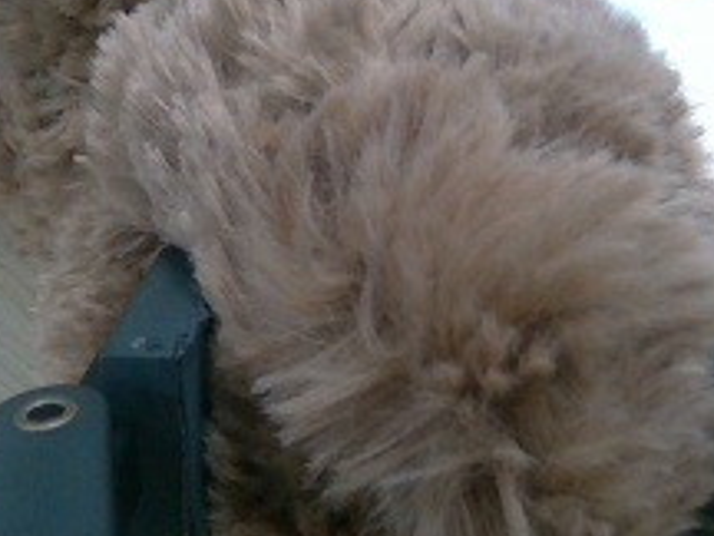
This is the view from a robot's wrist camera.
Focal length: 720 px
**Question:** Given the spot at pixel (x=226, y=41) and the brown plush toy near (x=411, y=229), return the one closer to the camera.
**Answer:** The brown plush toy near (x=411, y=229).

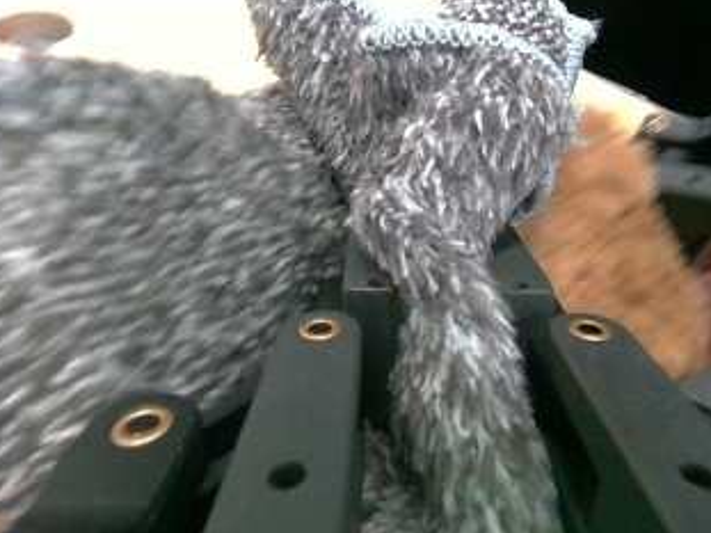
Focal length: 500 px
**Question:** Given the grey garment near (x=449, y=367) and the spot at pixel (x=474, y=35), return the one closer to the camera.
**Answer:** The grey garment near (x=449, y=367).

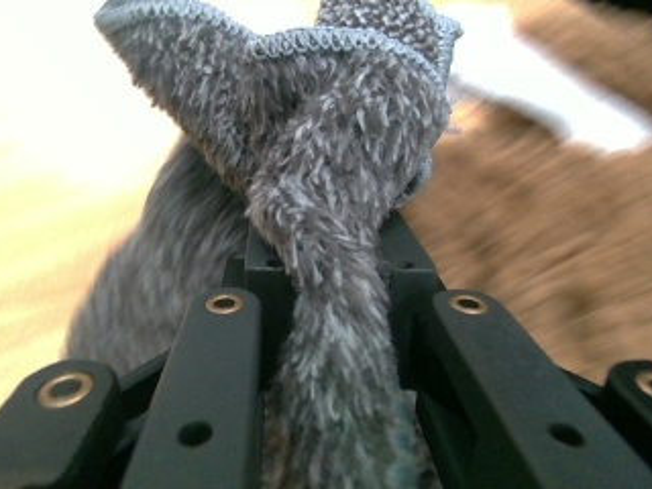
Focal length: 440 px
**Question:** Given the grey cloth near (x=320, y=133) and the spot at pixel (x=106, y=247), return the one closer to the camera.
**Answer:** The grey cloth near (x=320, y=133).

